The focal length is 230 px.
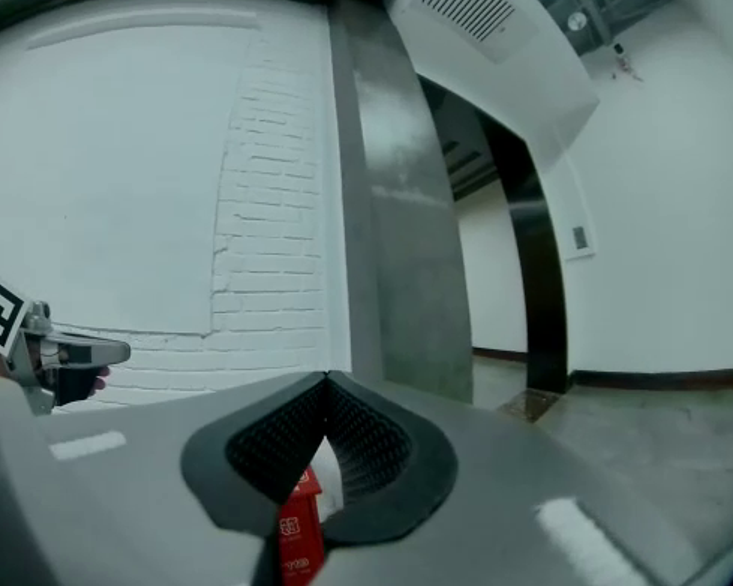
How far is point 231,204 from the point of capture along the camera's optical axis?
2.093 feet

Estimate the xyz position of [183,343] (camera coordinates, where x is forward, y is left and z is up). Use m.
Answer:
(0.557, 0.548, -0.175)

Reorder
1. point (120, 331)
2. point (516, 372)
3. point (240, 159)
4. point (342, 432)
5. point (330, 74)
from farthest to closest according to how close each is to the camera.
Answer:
1. point (516, 372)
2. point (330, 74)
3. point (240, 159)
4. point (120, 331)
5. point (342, 432)

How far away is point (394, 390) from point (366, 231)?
0.603 meters

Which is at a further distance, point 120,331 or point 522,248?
point 522,248

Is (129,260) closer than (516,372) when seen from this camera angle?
Yes

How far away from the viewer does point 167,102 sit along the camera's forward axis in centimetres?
49.1

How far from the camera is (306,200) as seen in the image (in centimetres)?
76.6

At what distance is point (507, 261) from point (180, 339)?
3352 millimetres

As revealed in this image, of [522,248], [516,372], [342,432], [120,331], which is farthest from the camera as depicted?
[516,372]

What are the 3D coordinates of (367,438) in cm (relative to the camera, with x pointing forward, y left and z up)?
(8.4, -0.2, -5.7)

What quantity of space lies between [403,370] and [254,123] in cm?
103.7

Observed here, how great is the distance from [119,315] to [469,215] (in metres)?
3.849

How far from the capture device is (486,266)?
3.106 meters

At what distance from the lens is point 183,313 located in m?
0.558

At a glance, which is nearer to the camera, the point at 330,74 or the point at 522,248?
the point at 330,74

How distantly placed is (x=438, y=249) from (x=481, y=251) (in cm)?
282.9

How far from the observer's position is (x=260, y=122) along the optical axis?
2.242ft

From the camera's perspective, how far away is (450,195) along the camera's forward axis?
2.618 ft

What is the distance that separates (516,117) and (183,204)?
9.036 ft

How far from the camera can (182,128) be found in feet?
1.753

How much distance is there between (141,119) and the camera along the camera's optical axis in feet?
1.466

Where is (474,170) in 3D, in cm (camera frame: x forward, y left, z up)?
(265.1, -147.6, 155.6)
